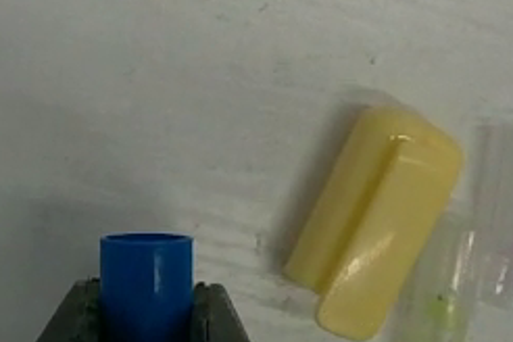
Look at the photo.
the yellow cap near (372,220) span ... 45 millimetres
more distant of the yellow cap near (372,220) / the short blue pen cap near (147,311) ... The yellow cap
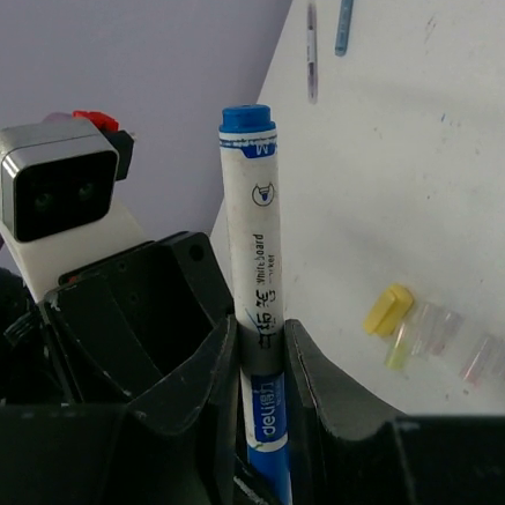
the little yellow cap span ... 44 millimetres
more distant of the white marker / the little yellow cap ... The little yellow cap
